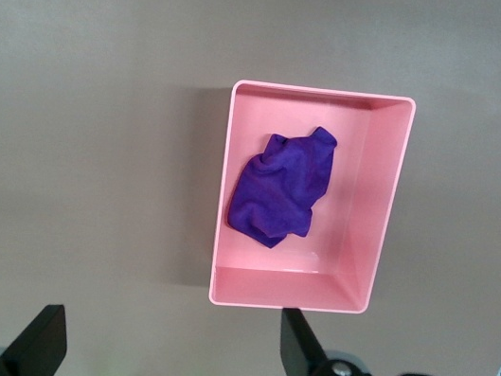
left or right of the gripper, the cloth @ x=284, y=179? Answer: Right
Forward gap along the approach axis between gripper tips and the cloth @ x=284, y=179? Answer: 39.7 centimeters
